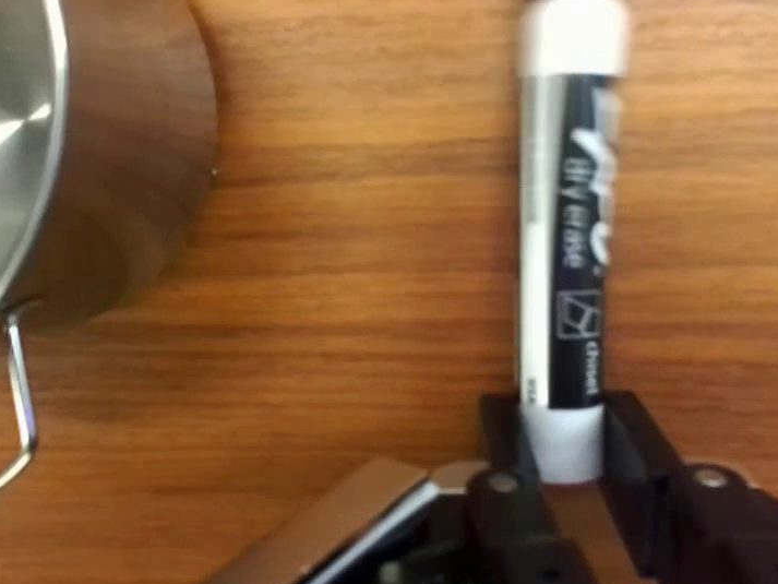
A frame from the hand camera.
### Which one is farther, camera-wise: the grey metal cup at column 115, row 146 or the black label at column 581, row 212?
the black label

### Give the 3D distance separating the black label at column 581, row 212 and the worktop at column 343, row 245.
roughly 2.1 inches

### Estimate the distance from the camera to the worktop at column 343, row 245.
roughly 6.9 inches

